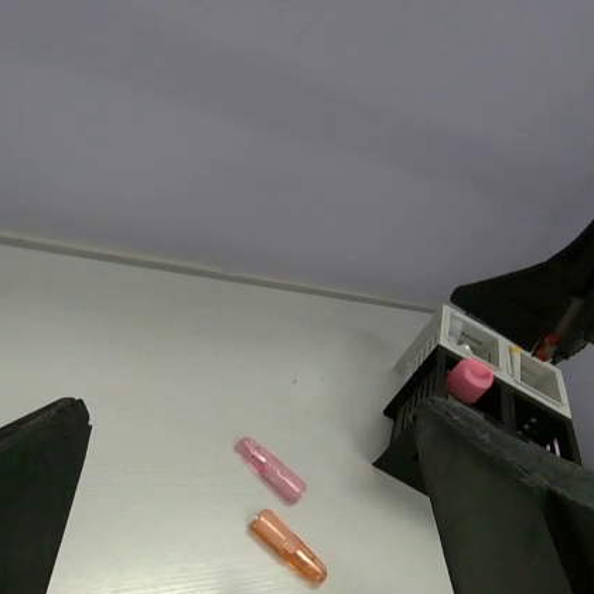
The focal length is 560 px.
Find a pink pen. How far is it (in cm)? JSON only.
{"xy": [275, 473], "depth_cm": 57.2}
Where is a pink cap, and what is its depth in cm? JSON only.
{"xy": [470, 378], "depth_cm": 59.8}
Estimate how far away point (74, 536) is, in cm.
44.3
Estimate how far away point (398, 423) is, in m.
0.691
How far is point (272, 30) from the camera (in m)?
0.624
